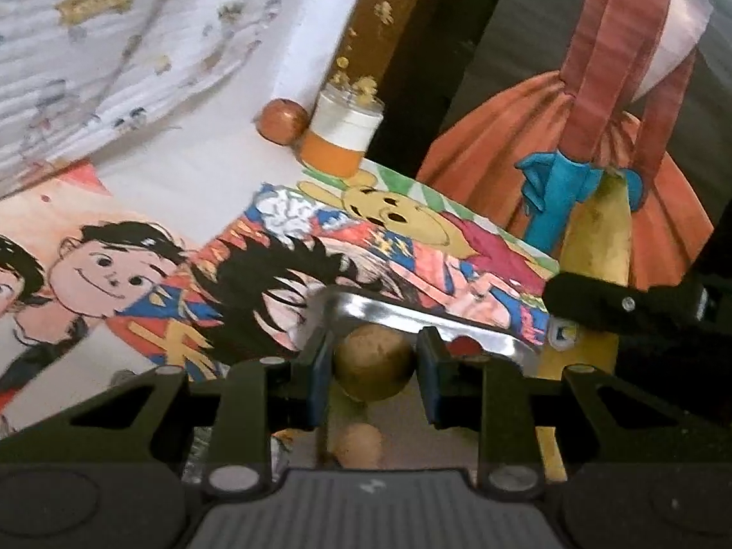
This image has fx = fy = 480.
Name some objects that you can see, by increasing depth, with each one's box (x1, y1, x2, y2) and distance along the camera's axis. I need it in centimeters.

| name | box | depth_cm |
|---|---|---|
| brown round ball | [333, 324, 416, 402] | 13.2 |
| brown round ball | [333, 423, 384, 469] | 22.1 |
| red ball | [448, 335, 486, 357] | 32.9 |
| metal tray | [292, 286, 539, 376] | 34.8 |
| brown round ball | [256, 98, 309, 146] | 60.7 |

